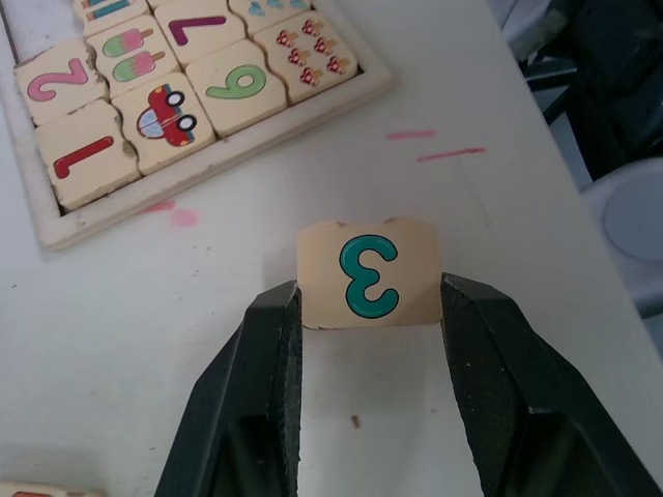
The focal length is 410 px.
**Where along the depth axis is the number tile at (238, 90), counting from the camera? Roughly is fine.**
6 inches

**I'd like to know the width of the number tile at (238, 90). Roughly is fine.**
1 inch

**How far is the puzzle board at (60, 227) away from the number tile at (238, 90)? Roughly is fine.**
3 inches

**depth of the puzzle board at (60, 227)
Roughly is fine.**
5 inches

